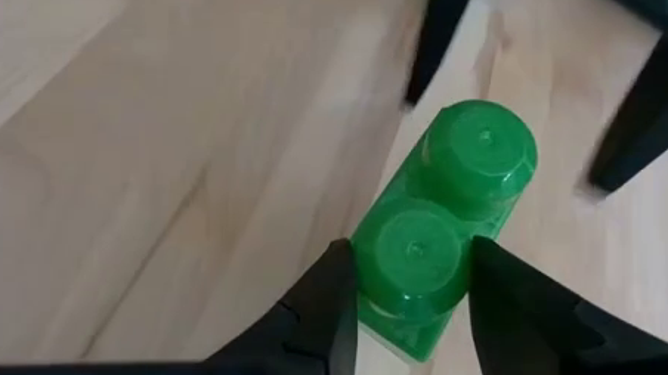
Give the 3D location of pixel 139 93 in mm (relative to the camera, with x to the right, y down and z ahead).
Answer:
(-81, -39, 203)

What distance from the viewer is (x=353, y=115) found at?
0.24 m

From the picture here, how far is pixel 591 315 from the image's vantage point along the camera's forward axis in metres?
0.07

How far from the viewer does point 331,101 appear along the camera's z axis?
241 millimetres

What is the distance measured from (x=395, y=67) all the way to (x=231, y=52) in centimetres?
9.2

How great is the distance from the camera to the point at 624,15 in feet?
1.38

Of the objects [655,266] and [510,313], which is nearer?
[510,313]

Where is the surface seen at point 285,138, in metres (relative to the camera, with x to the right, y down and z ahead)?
(-0.022, -0.023, 0.221)

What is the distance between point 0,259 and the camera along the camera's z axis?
0.522ft

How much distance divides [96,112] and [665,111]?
0.19 meters

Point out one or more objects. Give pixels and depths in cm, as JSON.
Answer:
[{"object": "end stud", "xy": [405, 265], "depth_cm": 9.9}]

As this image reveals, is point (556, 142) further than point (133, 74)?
Yes

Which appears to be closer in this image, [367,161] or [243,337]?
[243,337]

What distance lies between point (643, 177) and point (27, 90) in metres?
0.35

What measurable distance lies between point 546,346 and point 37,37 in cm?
21.6

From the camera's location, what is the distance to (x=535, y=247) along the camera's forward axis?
249mm

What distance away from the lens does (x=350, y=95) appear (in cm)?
24.8

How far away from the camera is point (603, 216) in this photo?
0.925 feet
